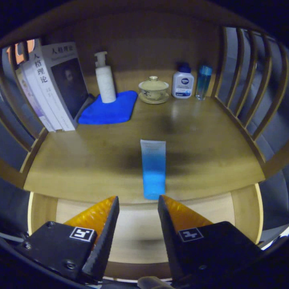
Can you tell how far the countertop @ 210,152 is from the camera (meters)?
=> about 0.227 m
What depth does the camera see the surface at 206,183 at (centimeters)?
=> about 18.5 cm
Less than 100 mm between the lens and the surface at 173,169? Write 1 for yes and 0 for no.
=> 0
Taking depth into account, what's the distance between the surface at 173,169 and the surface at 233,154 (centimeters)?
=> about 13.7 cm
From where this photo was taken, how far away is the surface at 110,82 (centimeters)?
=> about 30.6 cm
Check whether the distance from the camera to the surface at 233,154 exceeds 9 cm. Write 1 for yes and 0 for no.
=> 1
